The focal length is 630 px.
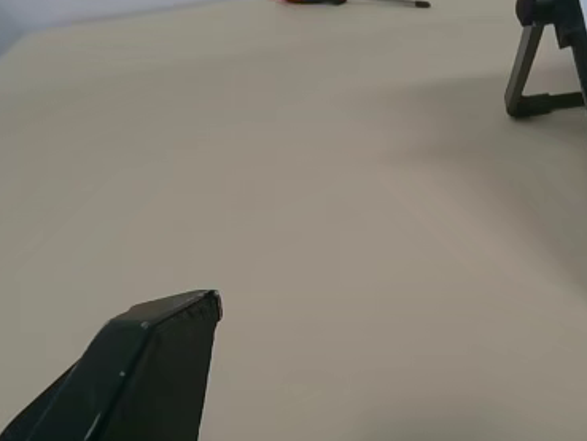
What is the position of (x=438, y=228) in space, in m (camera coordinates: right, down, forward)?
(0.058, 0.003, 0.247)

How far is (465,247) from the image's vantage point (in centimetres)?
23.4

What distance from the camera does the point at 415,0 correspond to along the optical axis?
48.0cm

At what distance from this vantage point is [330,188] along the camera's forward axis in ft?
0.951

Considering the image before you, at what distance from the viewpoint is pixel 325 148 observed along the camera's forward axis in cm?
32.0

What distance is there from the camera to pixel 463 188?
0.264 m

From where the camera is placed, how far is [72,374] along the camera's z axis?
71 mm

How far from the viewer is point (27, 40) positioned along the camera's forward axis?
25.18 inches

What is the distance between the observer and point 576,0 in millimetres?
212

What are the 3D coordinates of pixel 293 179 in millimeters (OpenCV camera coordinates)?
(1, -19, 304)

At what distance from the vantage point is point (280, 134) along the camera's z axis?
0.344m

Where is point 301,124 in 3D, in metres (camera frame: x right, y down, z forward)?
(0.005, -0.052, 0.347)
